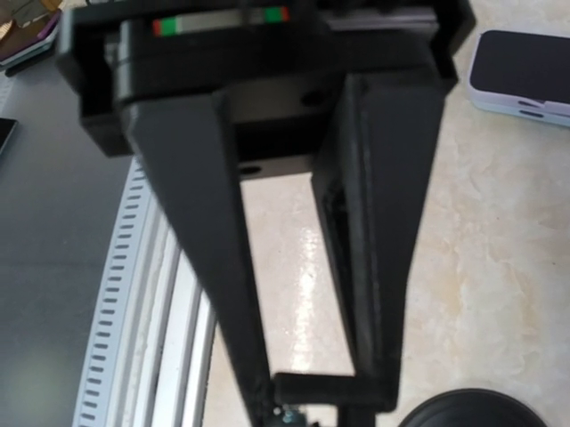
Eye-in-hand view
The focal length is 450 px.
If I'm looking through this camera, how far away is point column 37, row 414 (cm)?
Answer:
About 39.0 cm.
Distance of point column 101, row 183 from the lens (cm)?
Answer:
About 48.4 cm.
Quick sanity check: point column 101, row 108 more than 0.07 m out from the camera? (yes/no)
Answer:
Yes.
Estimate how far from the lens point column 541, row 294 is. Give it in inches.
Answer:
About 11.0 in.
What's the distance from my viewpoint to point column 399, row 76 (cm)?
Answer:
About 9.0 cm.
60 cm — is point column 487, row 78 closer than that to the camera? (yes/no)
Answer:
Yes.
